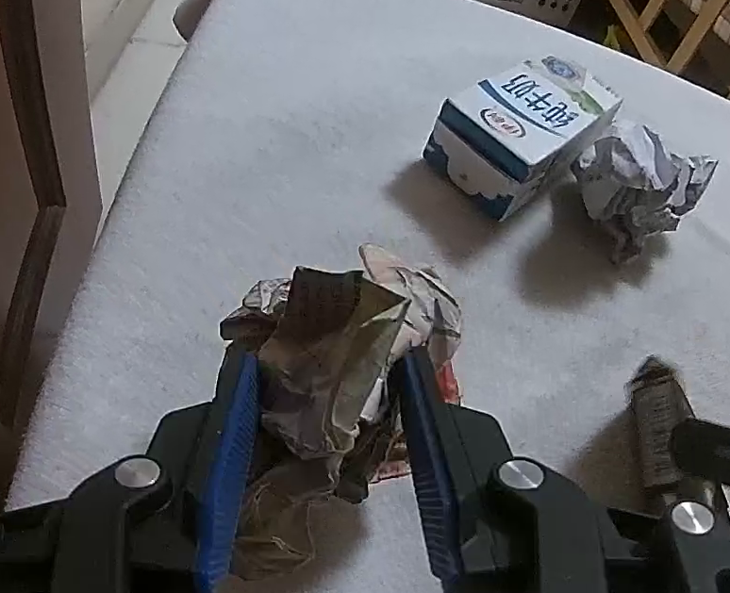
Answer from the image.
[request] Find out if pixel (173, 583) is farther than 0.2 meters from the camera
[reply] nope
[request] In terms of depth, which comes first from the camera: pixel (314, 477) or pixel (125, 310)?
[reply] pixel (314, 477)
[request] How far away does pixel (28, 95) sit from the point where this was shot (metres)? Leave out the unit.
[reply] 0.386
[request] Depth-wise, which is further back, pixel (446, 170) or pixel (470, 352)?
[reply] pixel (446, 170)
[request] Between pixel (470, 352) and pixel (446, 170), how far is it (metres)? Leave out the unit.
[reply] 0.088
